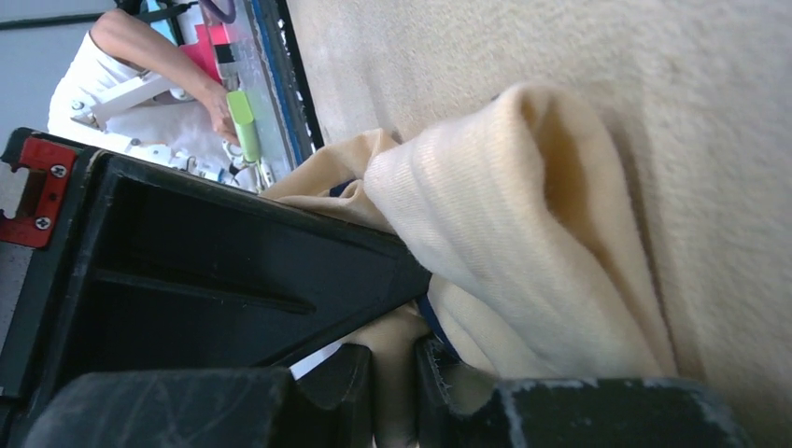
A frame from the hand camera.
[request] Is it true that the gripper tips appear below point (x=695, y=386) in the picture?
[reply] No.
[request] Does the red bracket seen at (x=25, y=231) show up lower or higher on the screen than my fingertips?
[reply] The red bracket seen at (x=25, y=231) is higher in the picture.
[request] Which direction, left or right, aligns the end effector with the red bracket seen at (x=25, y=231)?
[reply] I'd say left.
